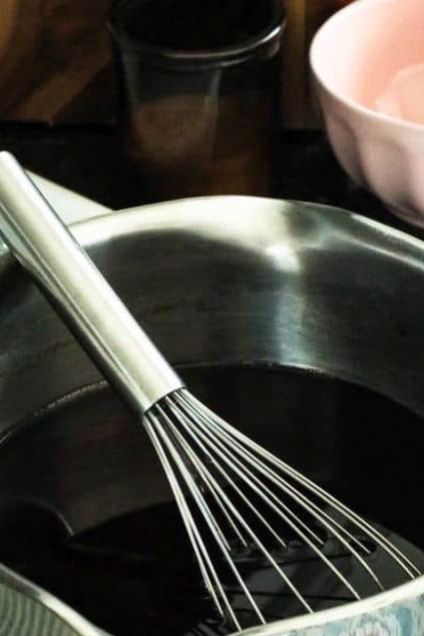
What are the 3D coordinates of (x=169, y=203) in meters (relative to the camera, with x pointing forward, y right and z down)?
(0.41, -0.01, -0.04)

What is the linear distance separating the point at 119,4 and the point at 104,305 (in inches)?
10.0

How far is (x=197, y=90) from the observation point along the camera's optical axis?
0.54 m

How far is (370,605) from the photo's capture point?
0.82ft

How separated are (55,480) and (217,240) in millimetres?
99

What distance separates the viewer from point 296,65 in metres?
0.63

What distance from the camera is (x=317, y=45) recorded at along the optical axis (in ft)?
1.91

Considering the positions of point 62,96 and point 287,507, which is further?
point 62,96

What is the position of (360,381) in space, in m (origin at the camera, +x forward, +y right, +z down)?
(0.43, 0.05, 0.02)

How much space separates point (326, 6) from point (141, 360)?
13.2 inches

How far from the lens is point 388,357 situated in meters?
0.42

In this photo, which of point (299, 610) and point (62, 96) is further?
point (62, 96)

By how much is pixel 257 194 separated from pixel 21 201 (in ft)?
0.81

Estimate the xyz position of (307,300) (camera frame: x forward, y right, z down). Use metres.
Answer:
(0.43, 0.03, -0.01)

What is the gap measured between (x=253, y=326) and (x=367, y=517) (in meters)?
0.08

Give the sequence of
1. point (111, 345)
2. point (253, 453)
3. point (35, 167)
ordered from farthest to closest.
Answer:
point (35, 167), point (253, 453), point (111, 345)

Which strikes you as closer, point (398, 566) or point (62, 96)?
point (398, 566)

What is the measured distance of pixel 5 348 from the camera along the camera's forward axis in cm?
41

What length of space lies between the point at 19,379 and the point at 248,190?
206 millimetres

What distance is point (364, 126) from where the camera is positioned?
53 cm

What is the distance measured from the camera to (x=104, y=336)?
0.35m

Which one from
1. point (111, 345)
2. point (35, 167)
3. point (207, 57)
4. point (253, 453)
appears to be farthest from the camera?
point (35, 167)

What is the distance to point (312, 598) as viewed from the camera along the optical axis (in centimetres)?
36
